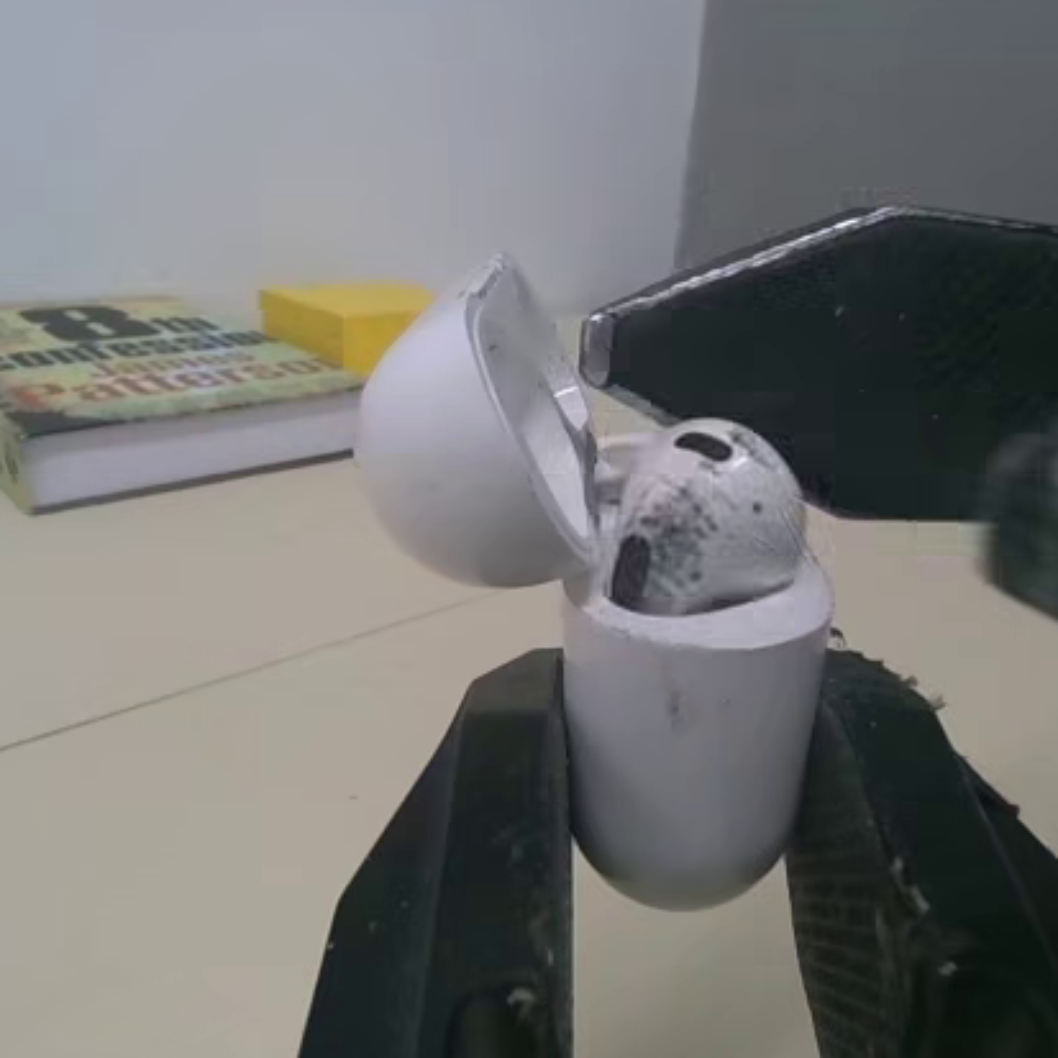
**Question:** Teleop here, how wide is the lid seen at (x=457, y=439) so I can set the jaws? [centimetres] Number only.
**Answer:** 1.9

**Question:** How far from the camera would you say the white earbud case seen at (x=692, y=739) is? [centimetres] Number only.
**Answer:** 7.2

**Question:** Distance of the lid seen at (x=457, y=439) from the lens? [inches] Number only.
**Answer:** 2.6

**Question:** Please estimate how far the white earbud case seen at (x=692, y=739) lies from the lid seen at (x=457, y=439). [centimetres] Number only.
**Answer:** 2.7

